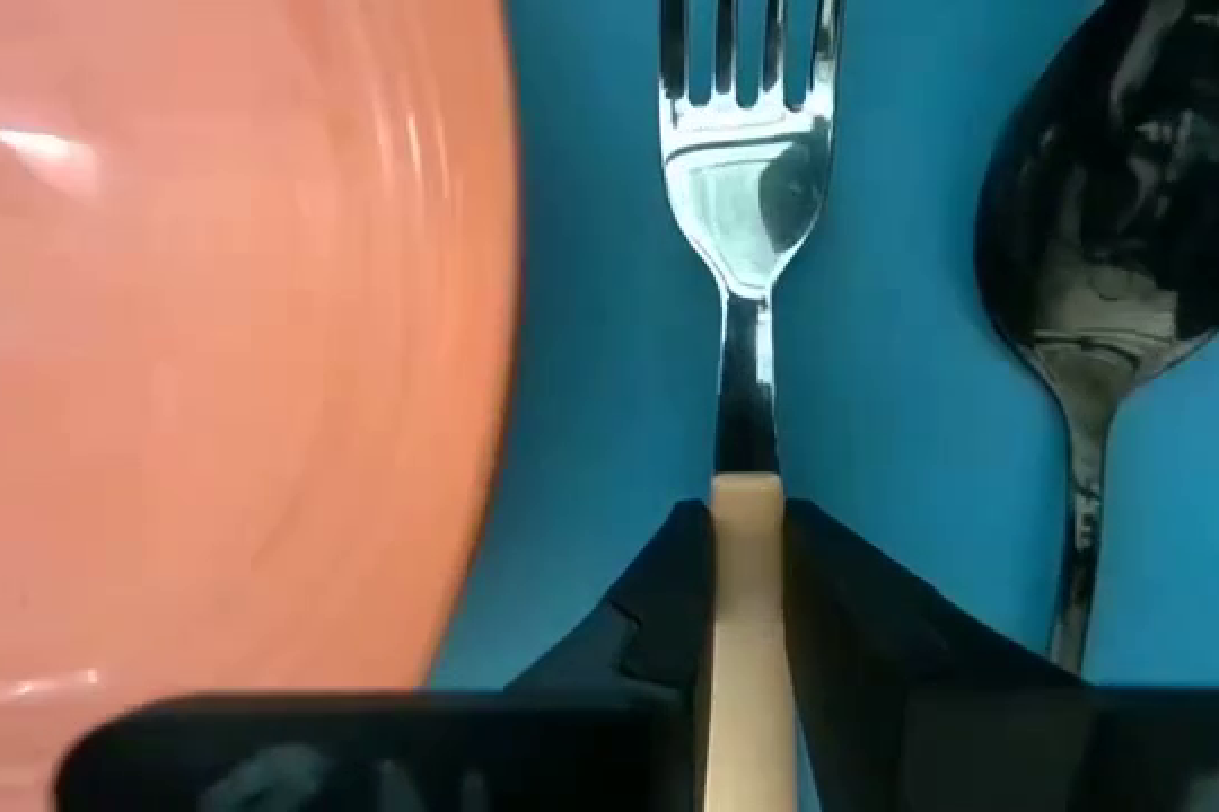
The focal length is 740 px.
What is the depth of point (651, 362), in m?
0.12
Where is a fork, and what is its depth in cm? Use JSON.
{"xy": [741, 136], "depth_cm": 10.7}
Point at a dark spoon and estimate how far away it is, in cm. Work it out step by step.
Location: (1136, 206)
Edges: (973, 234), (1203, 344)
Size in pixels = sqrt((1203 - 973)^2 + (344 - 234)^2) = 255 px
Physical size: about 3.5 cm
Depth = focal length * physical size / size in pixels = 740 * 3.5 / 255 = 10.2 cm
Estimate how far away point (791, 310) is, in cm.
11.5
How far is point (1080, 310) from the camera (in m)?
0.10
